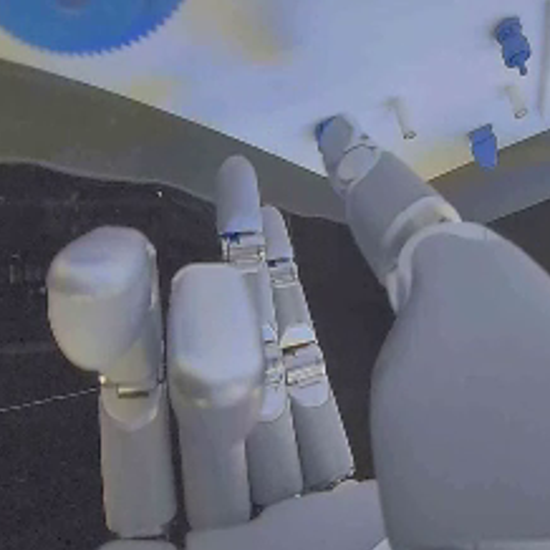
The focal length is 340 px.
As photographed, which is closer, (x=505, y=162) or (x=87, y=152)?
(x=87, y=152)

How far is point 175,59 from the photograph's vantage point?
122 millimetres

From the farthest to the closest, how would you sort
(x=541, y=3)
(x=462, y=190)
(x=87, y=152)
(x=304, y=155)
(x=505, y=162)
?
1. (x=462, y=190)
2. (x=505, y=162)
3. (x=304, y=155)
4. (x=87, y=152)
5. (x=541, y=3)

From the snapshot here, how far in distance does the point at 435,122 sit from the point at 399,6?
0.10m

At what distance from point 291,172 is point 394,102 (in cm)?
8.8

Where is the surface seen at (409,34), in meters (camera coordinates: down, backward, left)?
(-0.084, -0.124, -0.053)

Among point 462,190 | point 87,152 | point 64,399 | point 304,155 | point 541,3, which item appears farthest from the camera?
point 64,399

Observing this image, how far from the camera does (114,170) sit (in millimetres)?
184

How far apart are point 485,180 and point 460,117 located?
0.17 m

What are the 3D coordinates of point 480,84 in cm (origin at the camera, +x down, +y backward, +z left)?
(-9.1, -16.0, -11.3)

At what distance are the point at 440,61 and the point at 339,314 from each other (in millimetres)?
774

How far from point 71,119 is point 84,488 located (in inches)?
22.73

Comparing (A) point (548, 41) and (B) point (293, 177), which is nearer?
(A) point (548, 41)

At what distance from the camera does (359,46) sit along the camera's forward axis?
0.427ft

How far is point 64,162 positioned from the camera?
0.16 metres

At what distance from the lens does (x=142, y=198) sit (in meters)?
0.70

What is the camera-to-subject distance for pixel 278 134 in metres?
0.19

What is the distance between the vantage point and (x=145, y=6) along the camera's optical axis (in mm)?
80

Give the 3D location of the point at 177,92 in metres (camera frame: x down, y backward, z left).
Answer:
(-0.062, -0.140, 0.044)

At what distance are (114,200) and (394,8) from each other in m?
0.67

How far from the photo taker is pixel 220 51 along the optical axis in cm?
12.4

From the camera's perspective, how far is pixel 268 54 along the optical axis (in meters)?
0.13

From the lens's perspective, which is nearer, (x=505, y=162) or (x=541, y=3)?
(x=541, y=3)
